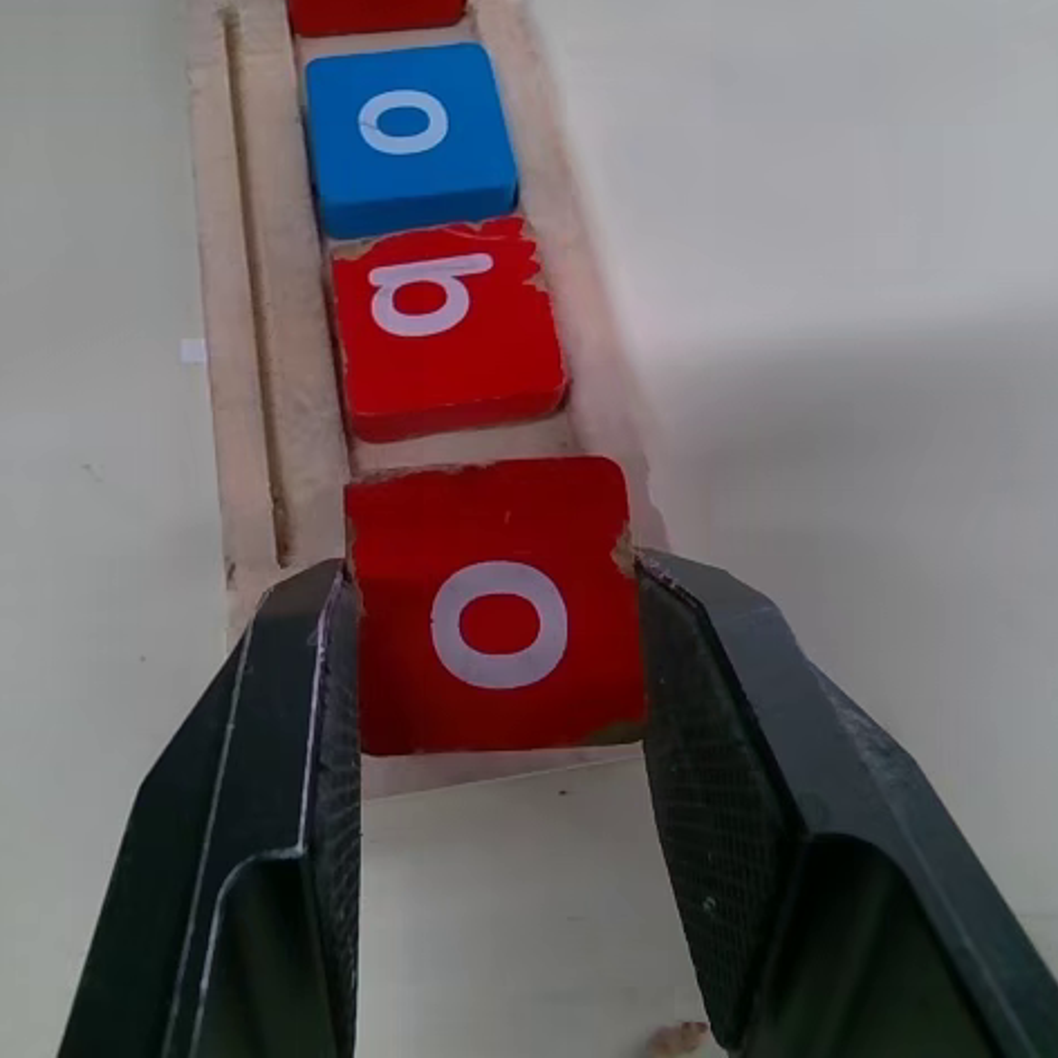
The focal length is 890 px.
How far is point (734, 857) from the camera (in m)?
0.07
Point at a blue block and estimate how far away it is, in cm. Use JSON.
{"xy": [411, 151], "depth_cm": 13.9}
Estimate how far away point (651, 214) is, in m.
0.15
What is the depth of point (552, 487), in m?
0.10
